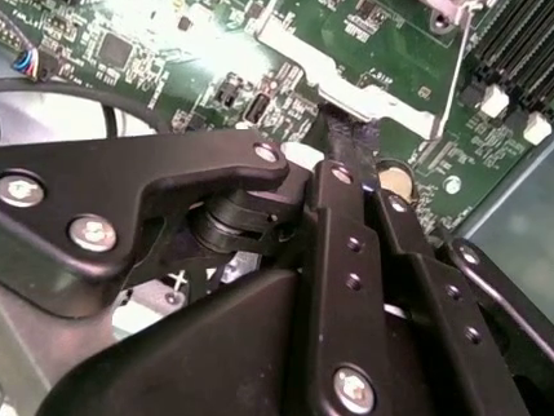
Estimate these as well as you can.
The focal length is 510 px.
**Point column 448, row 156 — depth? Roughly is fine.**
It's about 210 millimeters away.

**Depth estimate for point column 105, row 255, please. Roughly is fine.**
Point column 105, row 255 sits about 70 millimeters away.

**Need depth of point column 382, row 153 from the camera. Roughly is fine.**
It's 211 millimeters away.

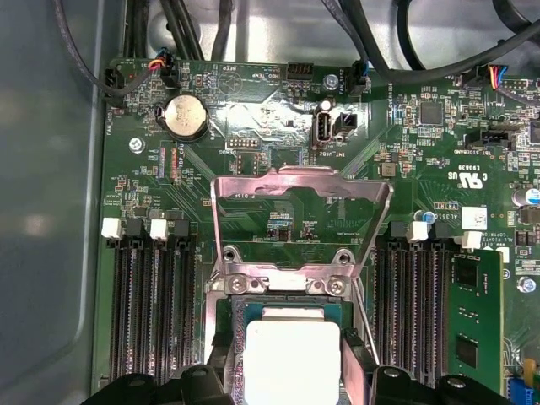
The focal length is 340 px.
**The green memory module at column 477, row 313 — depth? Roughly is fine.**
It's about 142 millimeters away.

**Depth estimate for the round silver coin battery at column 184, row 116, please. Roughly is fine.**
The round silver coin battery at column 184, row 116 sits about 158 millimeters away.

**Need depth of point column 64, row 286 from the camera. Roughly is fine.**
It's 136 millimeters away.

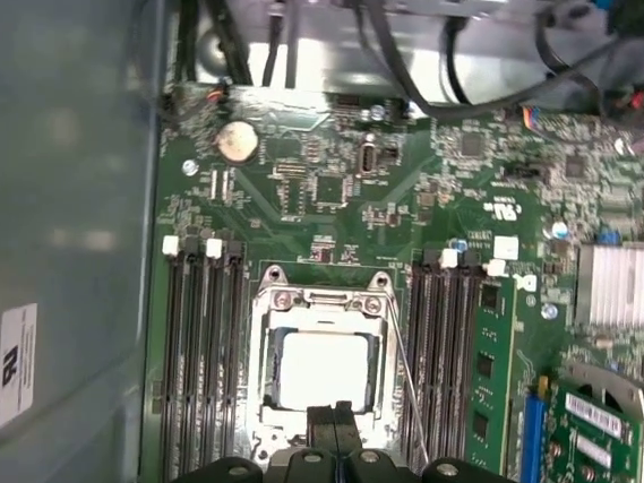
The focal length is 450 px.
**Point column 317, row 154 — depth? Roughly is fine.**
It's about 233 millimeters away.

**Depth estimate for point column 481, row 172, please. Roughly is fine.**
Point column 481, row 172 sits about 241 millimeters away.

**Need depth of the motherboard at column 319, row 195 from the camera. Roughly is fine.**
It's 233 millimeters away.

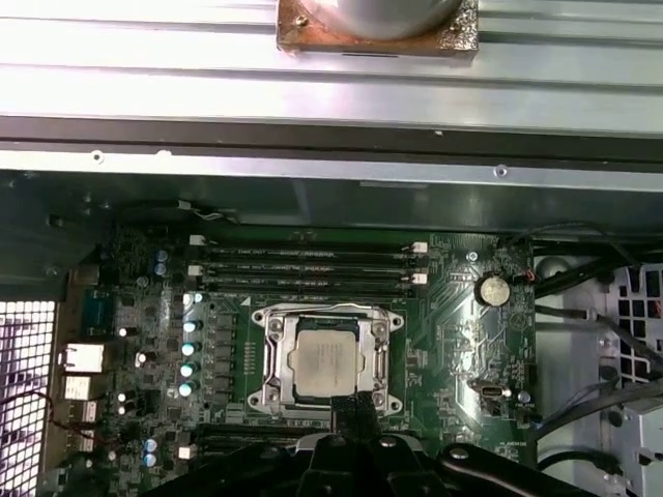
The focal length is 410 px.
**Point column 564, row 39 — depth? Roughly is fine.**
It's about 323 millimeters away.

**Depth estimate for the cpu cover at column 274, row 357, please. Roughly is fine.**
The cpu cover at column 274, row 357 sits about 271 millimeters away.

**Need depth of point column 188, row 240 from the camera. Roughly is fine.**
It's 285 millimeters away.

